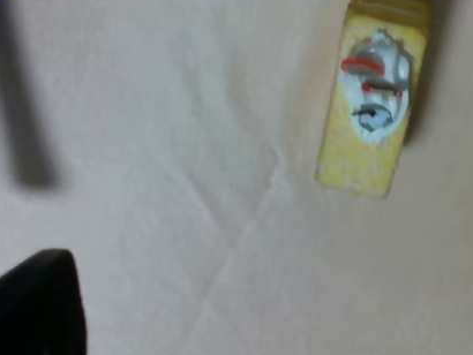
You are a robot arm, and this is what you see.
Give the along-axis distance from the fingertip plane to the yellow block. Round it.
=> To be level with the yellow block, the gripper must still advance 11 centimeters.
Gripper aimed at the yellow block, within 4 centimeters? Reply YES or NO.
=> YES
